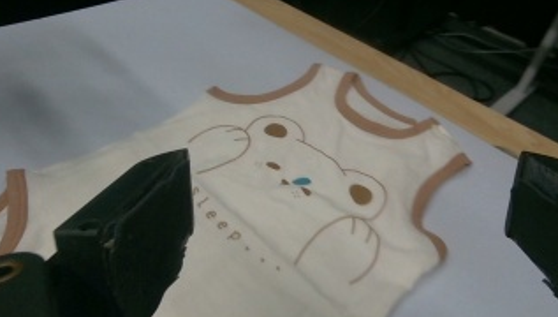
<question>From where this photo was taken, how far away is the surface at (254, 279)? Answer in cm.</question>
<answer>27.5 cm</answer>
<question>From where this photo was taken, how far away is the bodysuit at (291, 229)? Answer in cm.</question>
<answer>30.6 cm</answer>
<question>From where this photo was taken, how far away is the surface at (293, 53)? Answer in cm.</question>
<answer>50.6 cm</answer>
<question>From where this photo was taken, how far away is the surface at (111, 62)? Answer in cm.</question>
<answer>46.5 cm</answer>
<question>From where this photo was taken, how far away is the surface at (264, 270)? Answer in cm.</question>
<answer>28.1 cm</answer>
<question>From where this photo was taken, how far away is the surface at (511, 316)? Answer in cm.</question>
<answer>26.2 cm</answer>
